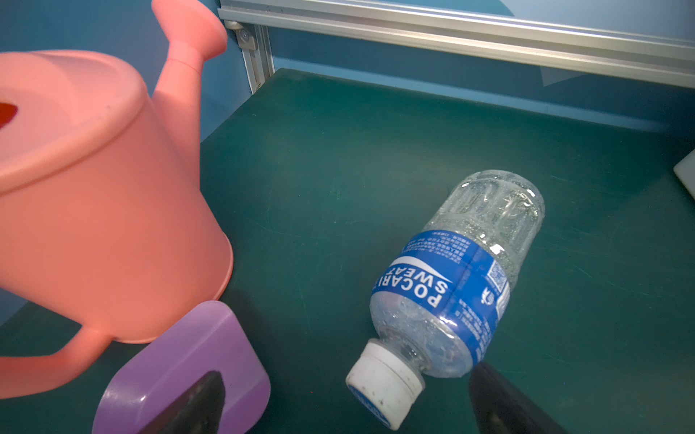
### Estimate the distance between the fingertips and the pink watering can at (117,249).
0.102 m

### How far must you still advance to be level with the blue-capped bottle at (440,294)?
0.024 m

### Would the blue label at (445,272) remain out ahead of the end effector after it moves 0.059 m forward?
no

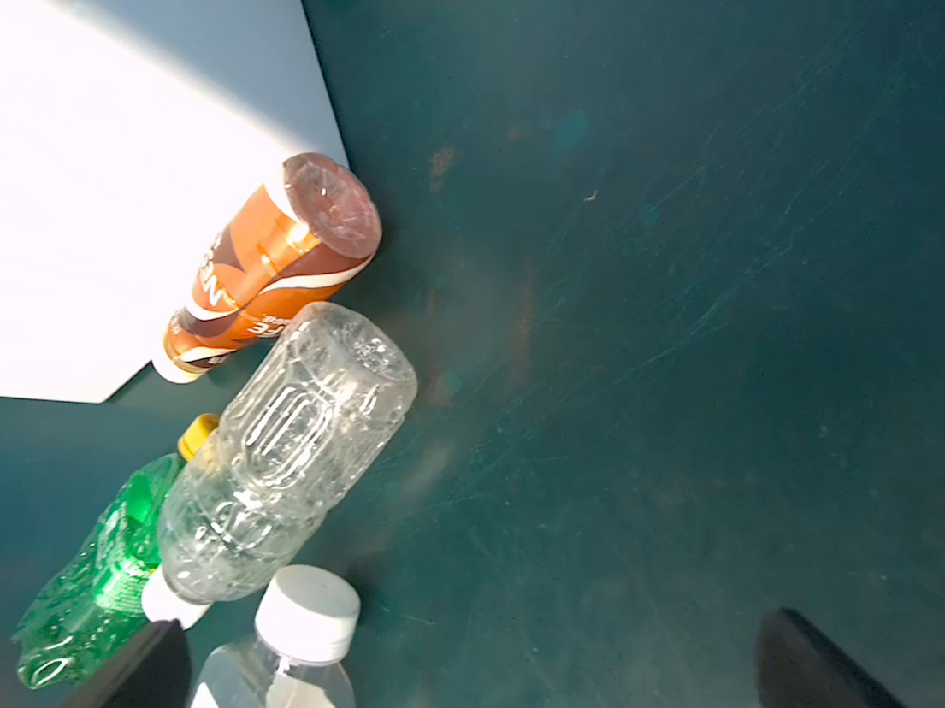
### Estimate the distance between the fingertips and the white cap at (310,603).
0.163 m

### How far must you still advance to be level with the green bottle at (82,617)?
0.141 m

